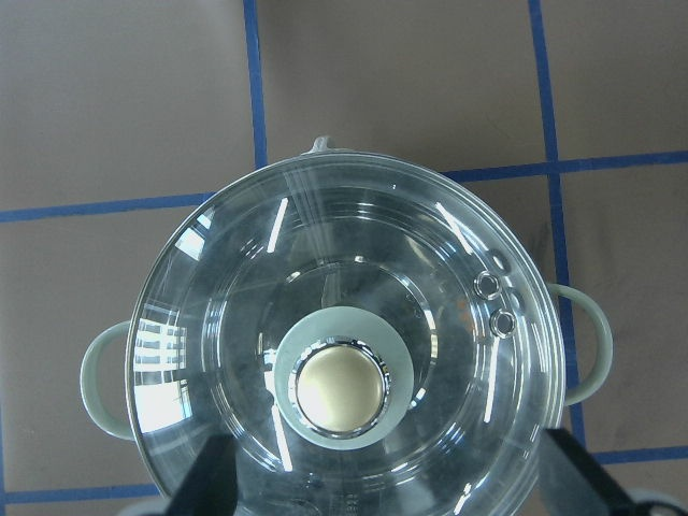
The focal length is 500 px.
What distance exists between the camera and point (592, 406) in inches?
15.70

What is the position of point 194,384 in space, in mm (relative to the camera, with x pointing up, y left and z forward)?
(-77, 93, 295)

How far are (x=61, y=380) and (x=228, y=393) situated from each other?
0.205m

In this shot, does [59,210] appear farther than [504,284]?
Yes

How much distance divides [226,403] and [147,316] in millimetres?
71

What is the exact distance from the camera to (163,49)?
42.6 cm

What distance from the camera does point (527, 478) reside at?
27.0 cm

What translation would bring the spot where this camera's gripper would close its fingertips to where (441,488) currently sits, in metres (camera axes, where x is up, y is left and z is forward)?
(-0.076, -0.042, 0.130)

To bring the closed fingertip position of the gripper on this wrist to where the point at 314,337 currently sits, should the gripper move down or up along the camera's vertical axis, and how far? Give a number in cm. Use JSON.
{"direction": "up", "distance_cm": 2.1}

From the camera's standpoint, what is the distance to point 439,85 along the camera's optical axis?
416mm

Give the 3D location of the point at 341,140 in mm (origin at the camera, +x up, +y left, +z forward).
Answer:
(96, 8, 417)

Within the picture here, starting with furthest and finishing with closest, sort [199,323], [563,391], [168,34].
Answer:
[168,34] > [199,323] > [563,391]

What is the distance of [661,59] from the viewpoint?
411mm

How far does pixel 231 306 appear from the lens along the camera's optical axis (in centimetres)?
30.2

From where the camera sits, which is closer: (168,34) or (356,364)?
(356,364)

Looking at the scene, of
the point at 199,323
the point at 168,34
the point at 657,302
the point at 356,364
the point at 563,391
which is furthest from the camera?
the point at 168,34

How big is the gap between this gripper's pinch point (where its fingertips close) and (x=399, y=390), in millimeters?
76

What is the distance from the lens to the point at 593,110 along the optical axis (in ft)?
1.347

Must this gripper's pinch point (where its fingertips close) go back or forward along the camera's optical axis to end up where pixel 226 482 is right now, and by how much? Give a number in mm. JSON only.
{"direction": "back", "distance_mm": 31}

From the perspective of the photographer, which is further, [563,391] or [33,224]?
[33,224]

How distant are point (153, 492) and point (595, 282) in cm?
40.2

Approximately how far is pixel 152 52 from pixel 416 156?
0.802 feet

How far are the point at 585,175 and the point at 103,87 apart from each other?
41.4 cm

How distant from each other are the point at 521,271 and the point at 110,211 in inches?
13.26

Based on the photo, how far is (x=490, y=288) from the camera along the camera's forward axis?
0.285 metres

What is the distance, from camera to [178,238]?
28.3 centimetres

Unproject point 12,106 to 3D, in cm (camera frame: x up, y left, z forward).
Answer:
(12.9, 29.4, 42.9)
